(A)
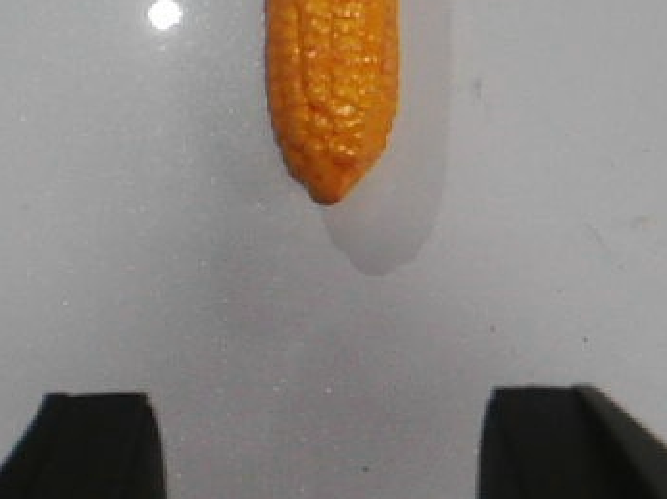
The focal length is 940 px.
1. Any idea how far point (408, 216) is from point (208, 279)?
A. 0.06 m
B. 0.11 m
A
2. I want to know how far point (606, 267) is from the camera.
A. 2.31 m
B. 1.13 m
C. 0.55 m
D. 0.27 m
D
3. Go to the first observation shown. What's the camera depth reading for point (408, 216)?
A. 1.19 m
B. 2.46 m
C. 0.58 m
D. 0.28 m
D
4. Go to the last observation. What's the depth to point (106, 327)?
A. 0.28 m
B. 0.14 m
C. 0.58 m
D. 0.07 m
A
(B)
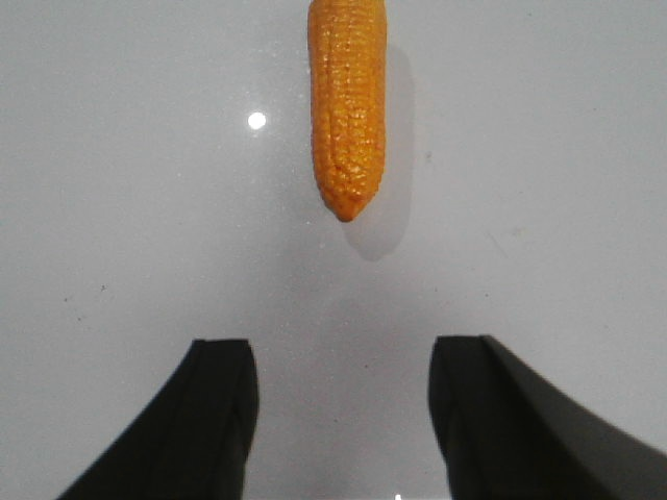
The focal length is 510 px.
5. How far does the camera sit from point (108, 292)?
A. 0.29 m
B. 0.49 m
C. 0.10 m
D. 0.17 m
A
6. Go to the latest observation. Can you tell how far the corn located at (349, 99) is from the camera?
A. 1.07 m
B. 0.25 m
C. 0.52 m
B
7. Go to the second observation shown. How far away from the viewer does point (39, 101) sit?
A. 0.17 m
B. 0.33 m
B
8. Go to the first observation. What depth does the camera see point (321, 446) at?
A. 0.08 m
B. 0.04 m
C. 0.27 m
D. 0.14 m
C
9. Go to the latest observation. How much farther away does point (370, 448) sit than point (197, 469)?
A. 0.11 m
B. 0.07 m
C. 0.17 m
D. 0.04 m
C
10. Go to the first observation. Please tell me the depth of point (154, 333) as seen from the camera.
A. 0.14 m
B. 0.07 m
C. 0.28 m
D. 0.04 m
C
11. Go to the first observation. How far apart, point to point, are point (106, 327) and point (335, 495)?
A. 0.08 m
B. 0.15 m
A
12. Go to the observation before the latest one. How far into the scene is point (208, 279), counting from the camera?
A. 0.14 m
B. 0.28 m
B
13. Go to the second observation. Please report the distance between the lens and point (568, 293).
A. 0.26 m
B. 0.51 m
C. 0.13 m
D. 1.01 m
A
